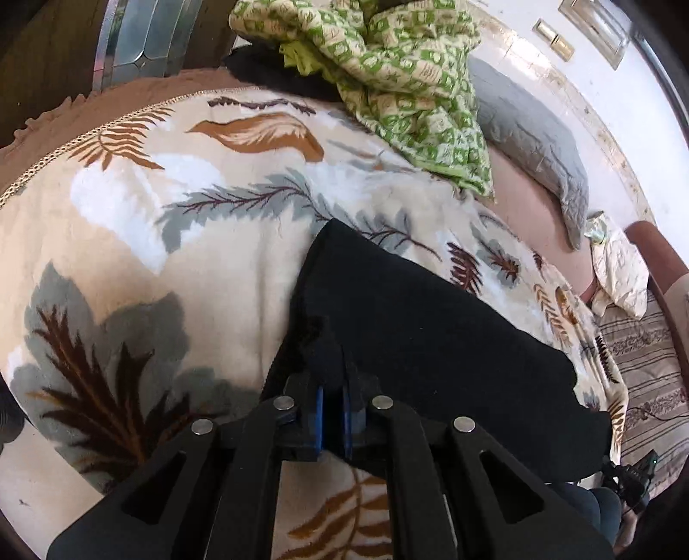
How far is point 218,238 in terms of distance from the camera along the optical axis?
0.14 metres

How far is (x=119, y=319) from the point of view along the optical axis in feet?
0.31

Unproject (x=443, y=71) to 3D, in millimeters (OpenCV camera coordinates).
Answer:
(192, -357, 313)

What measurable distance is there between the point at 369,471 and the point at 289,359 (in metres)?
0.07

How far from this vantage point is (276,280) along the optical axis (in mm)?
139

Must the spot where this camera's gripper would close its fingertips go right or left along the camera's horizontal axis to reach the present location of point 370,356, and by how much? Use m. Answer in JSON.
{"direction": "right", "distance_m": 0.022}

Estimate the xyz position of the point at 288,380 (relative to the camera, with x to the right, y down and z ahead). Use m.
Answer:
(-0.016, 0.037, 0.095)

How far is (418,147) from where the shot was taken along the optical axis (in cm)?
42.6

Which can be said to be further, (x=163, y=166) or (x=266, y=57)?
(x=266, y=57)

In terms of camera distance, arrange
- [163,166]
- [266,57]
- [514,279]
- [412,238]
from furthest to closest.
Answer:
[266,57] → [514,279] → [412,238] → [163,166]

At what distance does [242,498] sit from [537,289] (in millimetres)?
543

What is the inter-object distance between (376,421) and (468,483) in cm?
3.6

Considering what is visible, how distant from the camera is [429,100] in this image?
15.25 inches

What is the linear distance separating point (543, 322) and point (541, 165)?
435 mm

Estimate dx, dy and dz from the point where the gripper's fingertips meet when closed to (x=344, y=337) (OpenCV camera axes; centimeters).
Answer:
(0.7, -0.5, 0.7)

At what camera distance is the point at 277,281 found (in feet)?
0.46

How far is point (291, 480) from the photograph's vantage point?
92mm

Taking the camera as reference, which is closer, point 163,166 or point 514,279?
point 163,166

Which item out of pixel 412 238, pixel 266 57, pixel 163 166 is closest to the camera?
pixel 163 166

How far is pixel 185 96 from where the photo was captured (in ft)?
0.82

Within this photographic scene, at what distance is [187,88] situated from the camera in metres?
0.27

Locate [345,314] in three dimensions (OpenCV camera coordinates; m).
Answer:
(0.008, 0.018, 0.145)

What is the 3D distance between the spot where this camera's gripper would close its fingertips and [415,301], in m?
0.07

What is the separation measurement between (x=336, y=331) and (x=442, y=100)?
18.80 inches

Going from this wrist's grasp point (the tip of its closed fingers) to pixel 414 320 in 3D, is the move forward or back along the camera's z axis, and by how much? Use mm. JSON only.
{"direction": "forward", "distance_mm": 30}

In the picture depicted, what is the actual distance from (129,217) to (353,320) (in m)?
0.15

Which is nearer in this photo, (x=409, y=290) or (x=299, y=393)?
(x=299, y=393)
